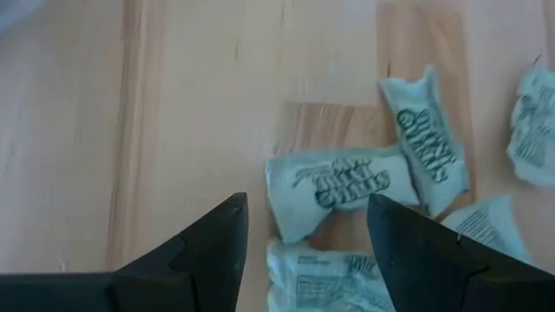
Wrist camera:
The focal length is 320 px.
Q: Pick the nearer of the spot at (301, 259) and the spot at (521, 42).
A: spot at (301, 259)
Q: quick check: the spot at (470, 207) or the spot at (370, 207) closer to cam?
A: spot at (370, 207)
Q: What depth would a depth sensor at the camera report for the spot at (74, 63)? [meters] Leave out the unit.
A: 0.115
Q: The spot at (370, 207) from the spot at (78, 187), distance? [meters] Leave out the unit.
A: 0.099
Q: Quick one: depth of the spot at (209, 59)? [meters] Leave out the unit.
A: 0.123
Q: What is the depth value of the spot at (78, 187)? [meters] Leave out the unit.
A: 0.110
